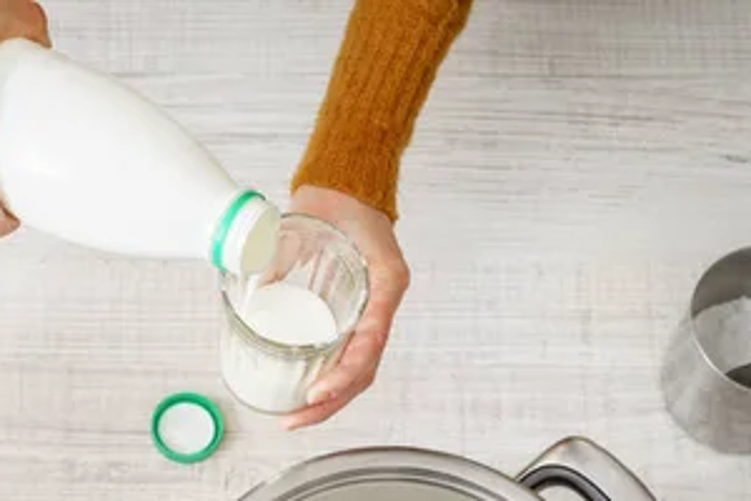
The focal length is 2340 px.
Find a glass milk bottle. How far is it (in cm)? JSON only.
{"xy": [108, 164], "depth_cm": 108.6}
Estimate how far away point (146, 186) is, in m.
1.084
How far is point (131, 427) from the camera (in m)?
1.307
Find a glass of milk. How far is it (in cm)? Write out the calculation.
Position in the image: (291, 314)
Edges: (246, 404), (334, 226)
Apparent size = √((334 - 246)² + (404 - 226)²) = 199 px
Physical size ≈ 9.9 cm
Depth = focal length × physical size / apparent size = 2340 × 9.9 / 199 = 116.4 cm
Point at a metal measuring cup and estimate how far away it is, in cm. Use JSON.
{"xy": [709, 371], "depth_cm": 124.5}
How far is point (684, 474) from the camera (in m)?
1.294
